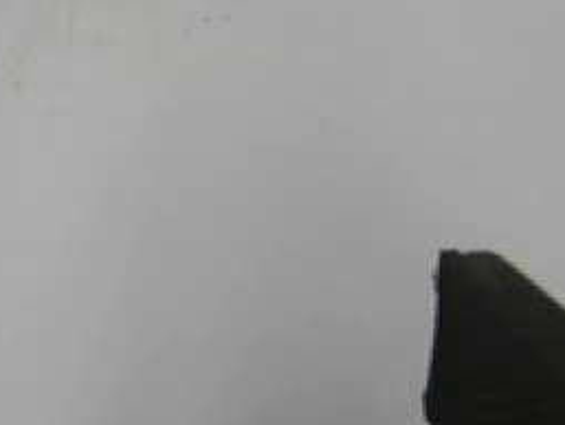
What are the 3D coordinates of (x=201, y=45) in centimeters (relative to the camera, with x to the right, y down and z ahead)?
(-3.4, -7.0, 44.8)

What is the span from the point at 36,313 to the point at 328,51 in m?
0.167

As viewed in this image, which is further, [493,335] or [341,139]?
[341,139]

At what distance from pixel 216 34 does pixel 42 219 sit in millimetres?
115

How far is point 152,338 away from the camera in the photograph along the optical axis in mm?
376

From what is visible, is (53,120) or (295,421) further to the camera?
(53,120)

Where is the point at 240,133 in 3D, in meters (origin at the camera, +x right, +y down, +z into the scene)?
(-0.016, -0.031, 0.427)

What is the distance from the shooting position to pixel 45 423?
355 millimetres

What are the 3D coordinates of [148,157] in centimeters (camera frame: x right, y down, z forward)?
(-5.2, -2.1, 41.5)

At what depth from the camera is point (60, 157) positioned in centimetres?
41.0

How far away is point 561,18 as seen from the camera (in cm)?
47.9

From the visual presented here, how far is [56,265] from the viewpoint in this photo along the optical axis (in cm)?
38.6

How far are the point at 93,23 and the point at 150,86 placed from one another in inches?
1.66

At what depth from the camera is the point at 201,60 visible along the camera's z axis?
444 mm

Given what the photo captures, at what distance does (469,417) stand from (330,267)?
0.286 metres

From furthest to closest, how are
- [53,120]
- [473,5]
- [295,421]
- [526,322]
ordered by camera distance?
[473,5]
[53,120]
[295,421]
[526,322]

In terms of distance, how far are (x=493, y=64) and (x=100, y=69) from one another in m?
0.165

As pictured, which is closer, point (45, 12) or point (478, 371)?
point (478, 371)

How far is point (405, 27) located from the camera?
46.6 cm

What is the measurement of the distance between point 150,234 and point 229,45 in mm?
98

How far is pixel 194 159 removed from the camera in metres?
0.417

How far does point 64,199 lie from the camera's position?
0.401 metres

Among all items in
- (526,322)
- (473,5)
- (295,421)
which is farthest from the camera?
(473,5)
